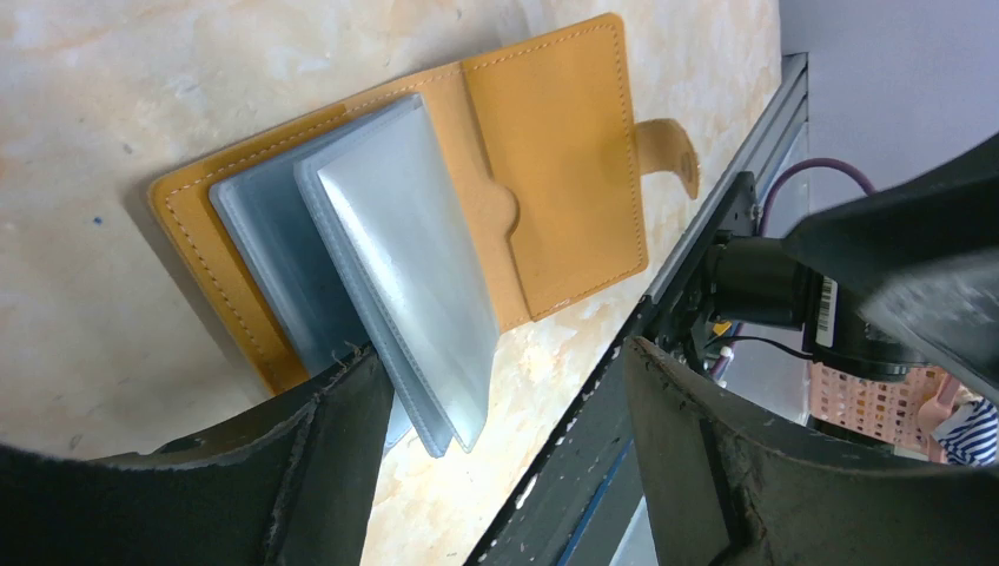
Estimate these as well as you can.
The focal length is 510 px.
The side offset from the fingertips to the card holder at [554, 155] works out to 16mm to the right.
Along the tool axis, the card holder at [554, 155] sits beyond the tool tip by 71mm.
